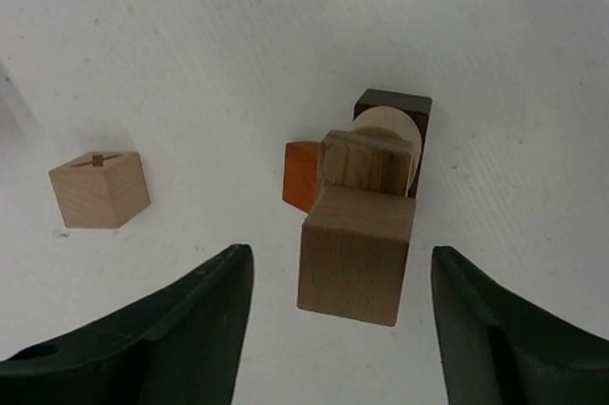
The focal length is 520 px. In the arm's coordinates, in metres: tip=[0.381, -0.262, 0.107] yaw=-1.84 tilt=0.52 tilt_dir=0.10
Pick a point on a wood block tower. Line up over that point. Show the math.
Wood block tower: pixel (371, 163)
Going straight down, the gripper lands at: (340, 277)
Error right in the image ≈ 0.004 m
Error up in the image ≈ 0.027 m
Image right, in the arm's axes = (cos(yaw), sin(yaw)) = (cos(-1.84), sin(-1.84)) = (-0.266, -0.964)
Image up, in the arm's axes = (-sin(yaw), cos(yaw)) = (0.964, -0.266)
Move = error right × image right + error up × image up = 0.004 × (-0.266, -0.964) + 0.027 × (0.964, -0.266) = (0.025, -0.011) m
Goal = tip + move = (0.381, -0.262) + (0.025, -0.011) = (0.406, -0.273) m
Length of the move = √(0.025² + (-0.011)²) = 0.027 m
Lined up before the move (within 0.02 m)? 0.027 ≥ 0.02, so no
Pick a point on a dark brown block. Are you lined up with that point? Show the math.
Dark brown block: pixel (400, 99)
Going straight down, the gripper lands at: (340, 277)
Error right in the image ≈ 0.005 m
Error up in the image ≈ 0.038 m
Image right, in the arm's axes = (cos(yaw), sin(yaw)) = (cos(-1.84), sin(-1.84)) = (-0.266, -0.964)
Image up, in the arm's axes = (-sin(yaw), cos(yaw)) = (0.964, -0.266)
Move = error right × image right + error up × image up = 0.005 × (-0.266, -0.964) + 0.038 × (0.964, -0.266) = (0.035, -0.015) m
Goal = tip + move = (0.381, -0.262) + (0.035, -0.015) = (0.416, -0.277) m
Length of the move = √(0.035² + (-0.015)²) = 0.038 m
Lined up (within 0.02 m)? 0.038 ≥ 0.02, so no
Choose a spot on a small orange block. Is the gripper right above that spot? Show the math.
Small orange block: pixel (301, 172)
Going straight down, the gripper lands at: (340, 277)
Error right in the image ≈ -0.039 m
Error up in the image ≈ 0.003 m
Image right, in the arm's axes = (cos(yaw), sin(yaw)) = (cos(-1.84), sin(-1.84)) = (-0.266, -0.964)
Image up, in the arm's axes = (-sin(yaw), cos(yaw)) = (0.964, -0.266)
Move = error right × image right + error up × image up = -0.039 × (-0.266, -0.964) + 0.003 × (0.964, -0.266) = (0.013, 0.037) m
Goal = tip + move = (0.381, -0.262) + (0.013, 0.037) = (0.394, -0.225) m
Length of the move = √(0.013² + 0.037²) = 0.039 m
Lined up (within 0.02 m)? 0.039 ≥ 0.02, so no
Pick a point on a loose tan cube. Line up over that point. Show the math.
Loose tan cube: pixel (97, 189)
Going straight down, the gripper lands at: (340, 277)
Error right in the image ≈ -0.135 m
Error up in the image ≈ -0.007 m (as if seen from straight overhead; perspective puts the point's pixel above the landing spot)
Image right, in the arm's axes = (cos(yaw), sin(yaw)) = (cos(-1.84), sin(-1.84)) = (-0.266, -0.964)
Image up, in the arm's axes = (-sin(yaw), cos(yaw)) = (0.964, -0.266)
Move = error right × image right + error up × image up = -0.135 × (-0.266, -0.964) + (-0.007) × (0.964, -0.266) = (0.029, 0.132) m
Goal = tip + move = (0.381, -0.262) + (0.029, 0.132) = (0.410, -0.130) m
Length of the move = √(0.029² + 0.132²) = 0.135 m
Lined up before the move (within 0.02 m)? 0.135 ≥ 0.02, so no
